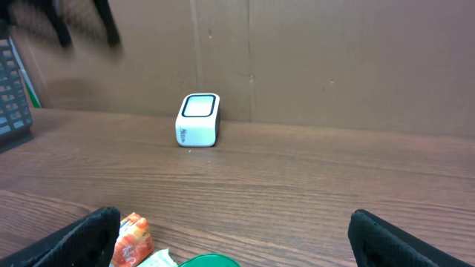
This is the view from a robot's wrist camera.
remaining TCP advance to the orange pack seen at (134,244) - 4.8 inches
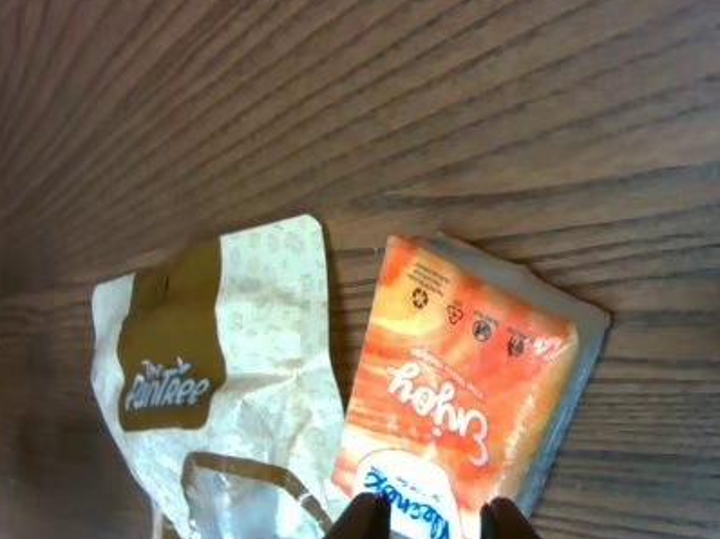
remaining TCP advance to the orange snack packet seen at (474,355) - 1.5 inches
